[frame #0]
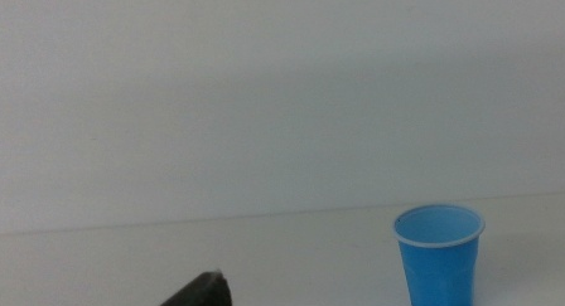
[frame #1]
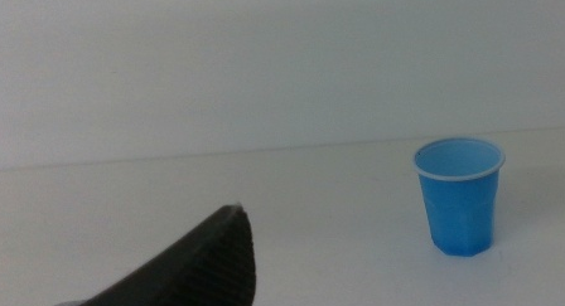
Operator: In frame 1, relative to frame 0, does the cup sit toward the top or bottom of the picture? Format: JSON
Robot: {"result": "top"}
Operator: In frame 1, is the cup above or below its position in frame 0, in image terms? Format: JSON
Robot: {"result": "above"}
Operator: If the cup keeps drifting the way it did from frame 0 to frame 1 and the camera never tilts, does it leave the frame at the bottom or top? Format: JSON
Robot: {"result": "top"}
